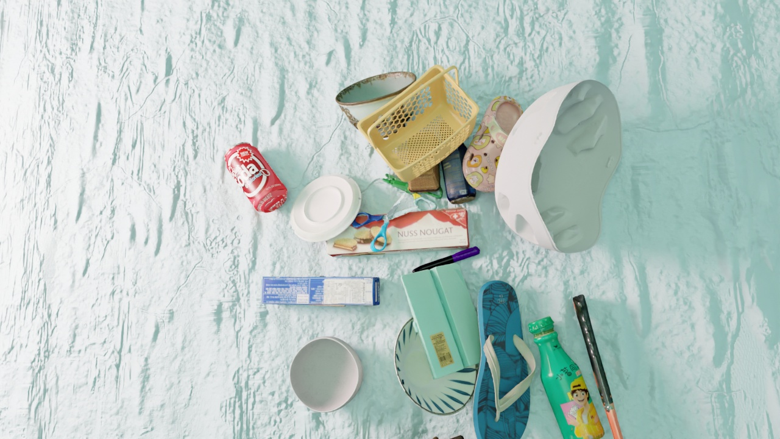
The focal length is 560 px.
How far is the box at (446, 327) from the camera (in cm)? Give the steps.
Opposite edges: (427, 269), (461, 369)
Real size parallel to the image plane ≈ 18.7 cm
Apparent size = √((461 − 427)² + (369 − 269)²) = 106 px
Depth = focal length × real size / apparent size = 560 × 18.7 / 106 = 98.8 cm
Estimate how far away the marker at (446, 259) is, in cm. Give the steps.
Opposite edges: (413, 272), (479, 248)
Real size parallel to the image plane ≈ 13.2 cm
Apparent size = √((479 − 413)² + (272 − 248)²) = 70 px
Depth = focal length × real size / apparent size = 560 × 13.2 / 70 = 105.6 cm
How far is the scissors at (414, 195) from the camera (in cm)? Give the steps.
Opposite edges: (382, 180), (443, 191)
Real size parallel to the image plane ≈ 12.2 cm
Apparent size = √((443 − 382)² + (191 − 180)²) = 62 px
Depth = focal length × real size / apparent size = 560 × 12.2 / 62 = 110.2 cm
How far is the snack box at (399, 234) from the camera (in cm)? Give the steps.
Opposite edges: (326, 242), (469, 234)
Real size parallel to the image plane ≈ 27.4 cm
Apparent size = √((469 − 326)² + (242 − 234)²) = 143 px
Depth = focal length × real size / apparent size = 560 × 27.4 / 143 = 107.3 cm
